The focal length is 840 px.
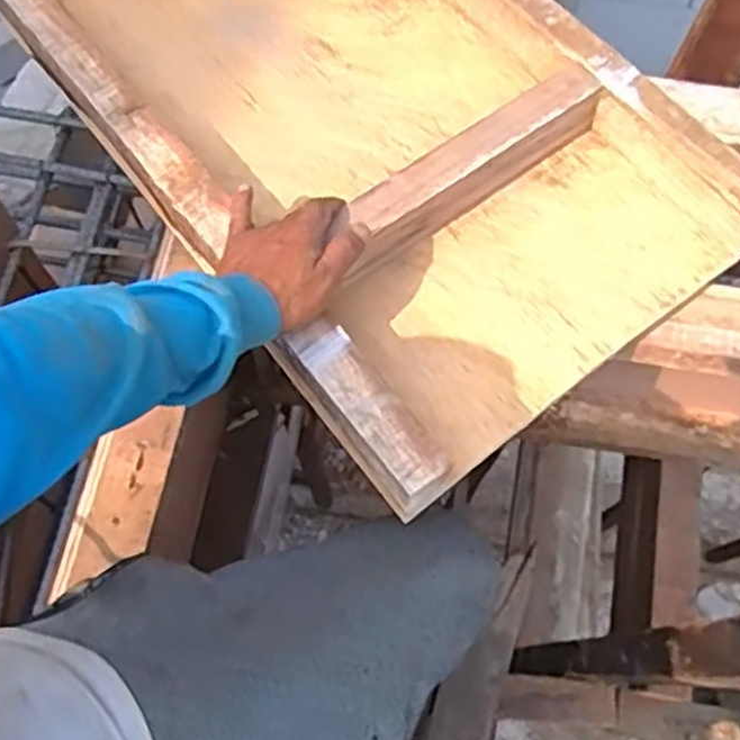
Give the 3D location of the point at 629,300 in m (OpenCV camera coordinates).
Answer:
(0.215, -0.058, 0.700)

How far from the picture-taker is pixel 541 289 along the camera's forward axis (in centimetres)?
69.7

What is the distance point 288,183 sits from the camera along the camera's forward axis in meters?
0.731

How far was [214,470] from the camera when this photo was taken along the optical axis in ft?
3.390

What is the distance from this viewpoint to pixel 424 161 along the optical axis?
0.677 m

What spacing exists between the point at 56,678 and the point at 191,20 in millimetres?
596

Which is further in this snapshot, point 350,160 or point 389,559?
point 350,160

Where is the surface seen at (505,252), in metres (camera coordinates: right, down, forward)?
(0.115, -0.100, 0.709)

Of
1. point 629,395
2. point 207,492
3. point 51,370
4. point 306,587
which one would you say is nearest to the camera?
point 51,370

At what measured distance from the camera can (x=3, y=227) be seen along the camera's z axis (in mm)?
782

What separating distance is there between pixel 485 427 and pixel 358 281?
0.155 metres

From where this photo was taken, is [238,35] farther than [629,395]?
No

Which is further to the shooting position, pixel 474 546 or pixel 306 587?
pixel 474 546

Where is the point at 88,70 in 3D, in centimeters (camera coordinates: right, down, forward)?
(-23.9, -25.5, 70.1)

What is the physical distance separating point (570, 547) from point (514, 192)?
147.6cm

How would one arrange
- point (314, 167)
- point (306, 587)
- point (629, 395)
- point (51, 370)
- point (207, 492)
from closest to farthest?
point (51, 370) → point (306, 587) → point (314, 167) → point (629, 395) → point (207, 492)

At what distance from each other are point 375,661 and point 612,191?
44.2 centimetres

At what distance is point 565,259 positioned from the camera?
70.9 cm

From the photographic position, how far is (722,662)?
22.54 inches

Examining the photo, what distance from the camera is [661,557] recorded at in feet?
3.183

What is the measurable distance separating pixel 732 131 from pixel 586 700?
25.38 inches

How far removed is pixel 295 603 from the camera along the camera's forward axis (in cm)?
58.4

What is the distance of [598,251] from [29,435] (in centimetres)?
48.6
